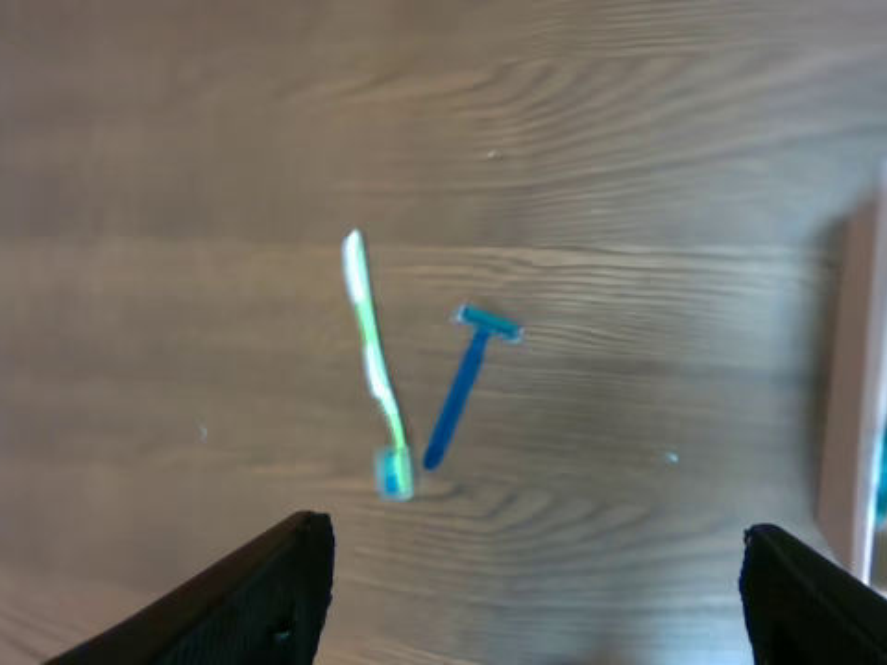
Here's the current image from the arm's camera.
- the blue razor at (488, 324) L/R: left
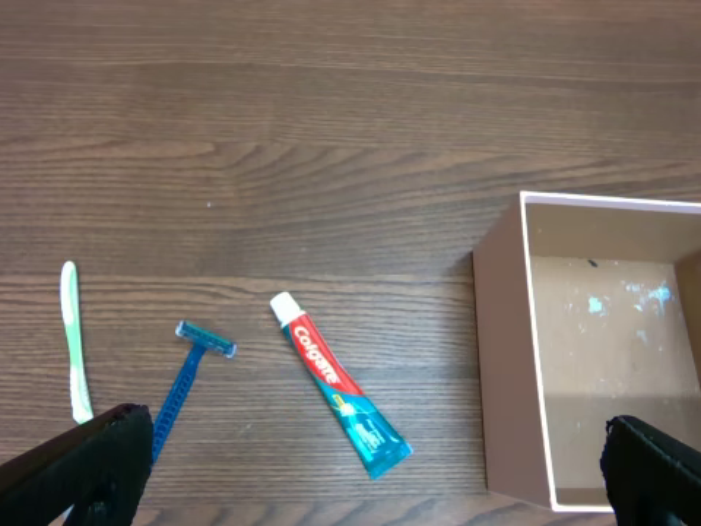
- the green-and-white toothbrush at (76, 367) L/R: left
